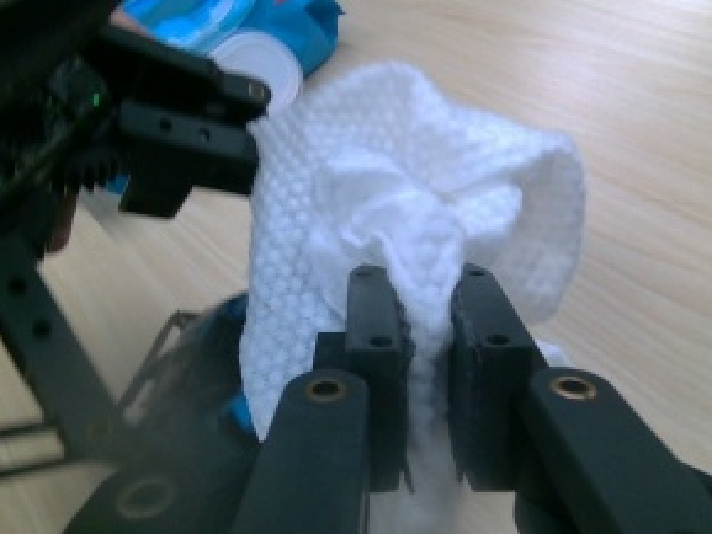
1. Tell me: pixel [533, 210] or the wipe at pixel [402, 210], which is nearer the camera?
the wipe at pixel [402, 210]
2. how far the wipe at pixel [402, 210] from pixel [508, 377]
No need to be exact.
4 cm
3. How far does pixel [661, 387] lie from the point of view of this shot? No need to be exact.
21 cm
4. what's the real distance pixel [604, 220] to pixel [661, 387]
No need to be exact.
9 cm
5. distance from camera to pixel [604, 220]? No need to be exact.
27 cm
6. Estimate the camera's range to pixel [240, 99]. No need to be exact.
16 cm
